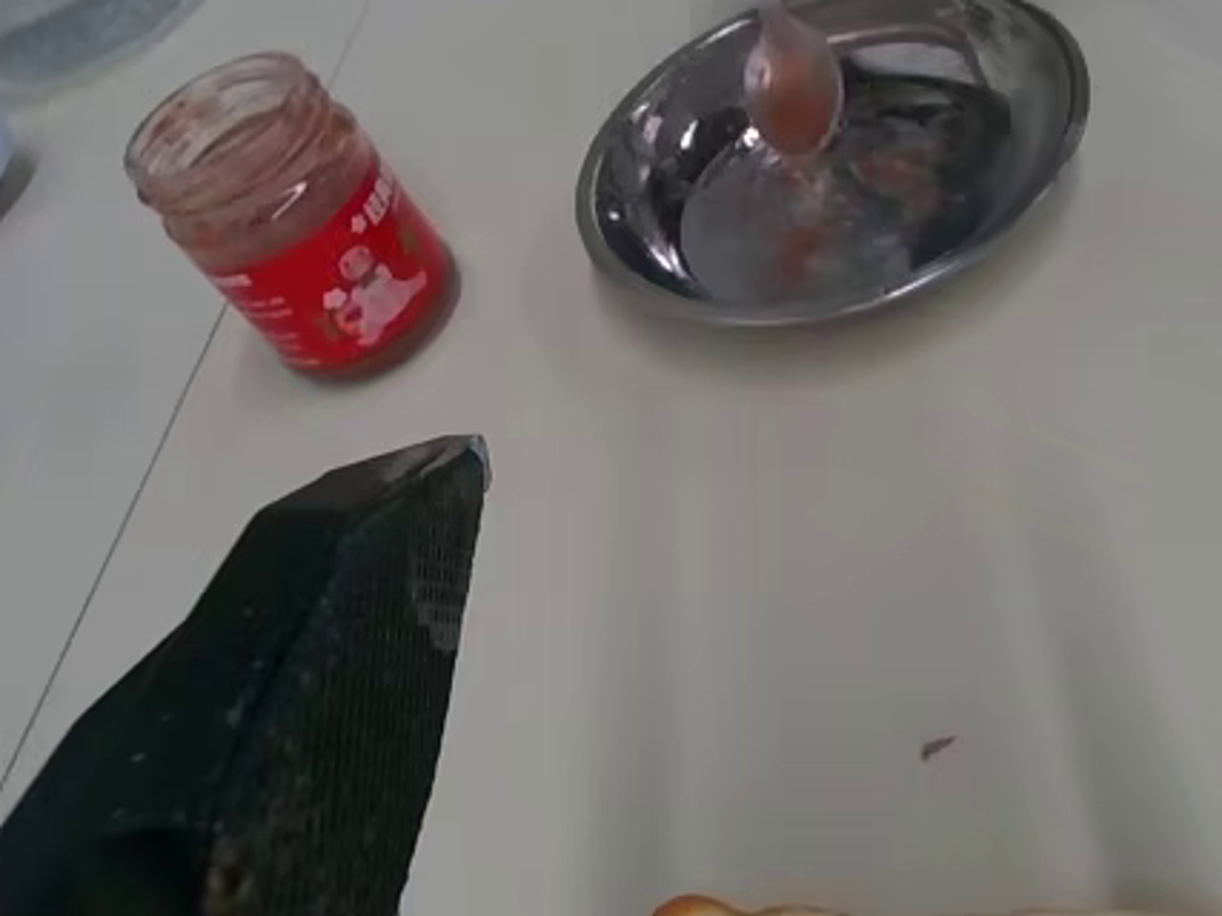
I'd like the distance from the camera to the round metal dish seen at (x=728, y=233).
around 32.2 cm
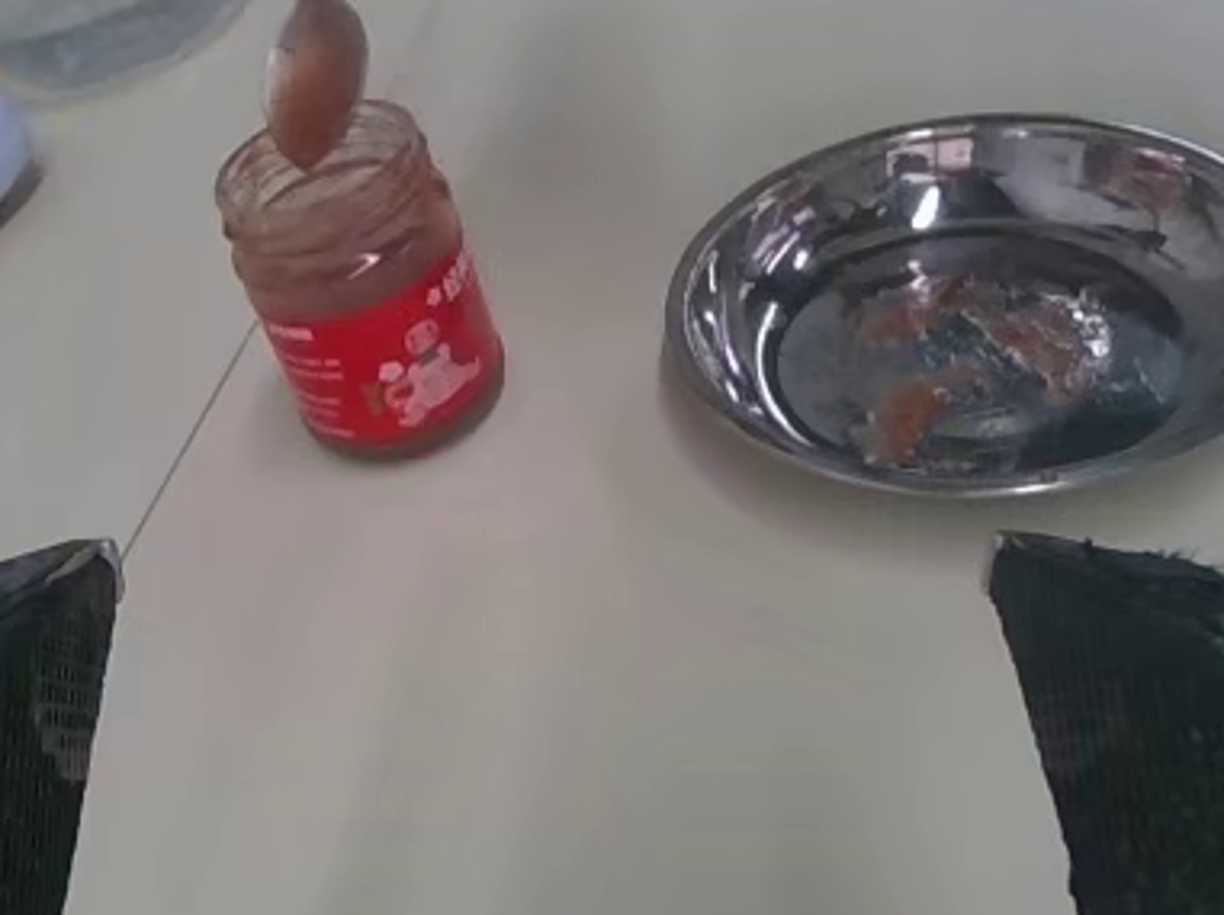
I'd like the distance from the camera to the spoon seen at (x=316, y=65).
around 28.2 cm
